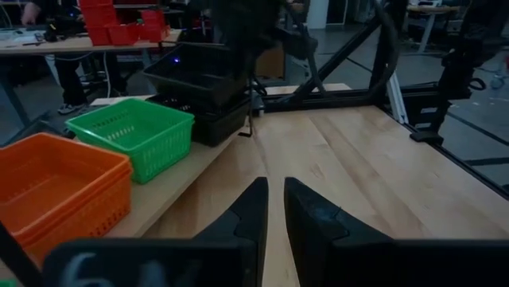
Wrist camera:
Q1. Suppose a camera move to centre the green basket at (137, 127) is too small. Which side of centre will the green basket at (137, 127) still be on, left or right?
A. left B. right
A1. A. left

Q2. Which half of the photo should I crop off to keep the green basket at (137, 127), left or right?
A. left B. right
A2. B. right

